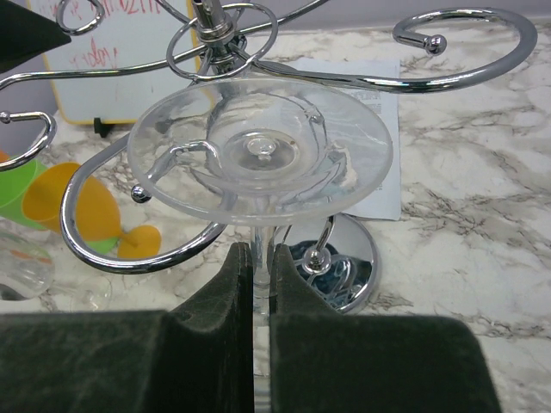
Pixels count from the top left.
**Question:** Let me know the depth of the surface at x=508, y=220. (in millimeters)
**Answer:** Roughly 397 millimeters from the viewpoint.

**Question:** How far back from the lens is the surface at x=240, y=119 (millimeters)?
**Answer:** The camera is 127 millimeters from the surface at x=240, y=119.

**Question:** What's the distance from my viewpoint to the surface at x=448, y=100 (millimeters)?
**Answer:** It's roughly 507 millimeters from the lens.

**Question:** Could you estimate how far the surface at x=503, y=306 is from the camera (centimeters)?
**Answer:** Its depth is about 35.5 centimeters.

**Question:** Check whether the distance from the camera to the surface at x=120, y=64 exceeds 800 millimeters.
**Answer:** no

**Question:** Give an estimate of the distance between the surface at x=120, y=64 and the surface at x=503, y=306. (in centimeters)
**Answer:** About 68.2 centimeters apart.

